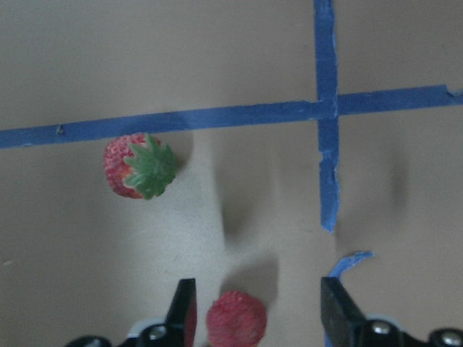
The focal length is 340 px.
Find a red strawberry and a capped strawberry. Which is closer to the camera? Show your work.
Red strawberry: at (236, 318), depth ≈ 17.2 cm
Capped strawberry: at (139, 167), depth ≈ 14.5 cm
Compare the depths: 14.5 < 17.2
Closer: capped strawberry
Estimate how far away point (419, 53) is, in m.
0.153
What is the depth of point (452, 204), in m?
0.164
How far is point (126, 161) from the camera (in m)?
0.144
